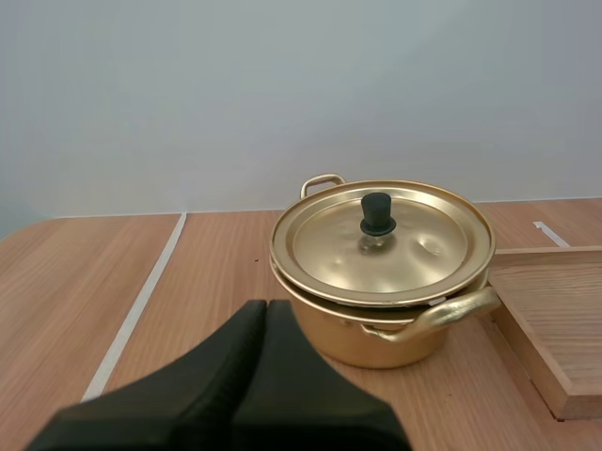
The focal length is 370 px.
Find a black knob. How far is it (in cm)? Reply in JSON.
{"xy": [377, 223], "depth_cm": 27.7}
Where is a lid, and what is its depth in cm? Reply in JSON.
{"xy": [391, 243], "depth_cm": 27.6}
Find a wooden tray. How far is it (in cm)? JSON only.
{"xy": [548, 317], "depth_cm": 29.9}
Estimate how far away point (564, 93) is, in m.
0.43
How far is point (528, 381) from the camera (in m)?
0.26
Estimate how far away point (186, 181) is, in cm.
47.9
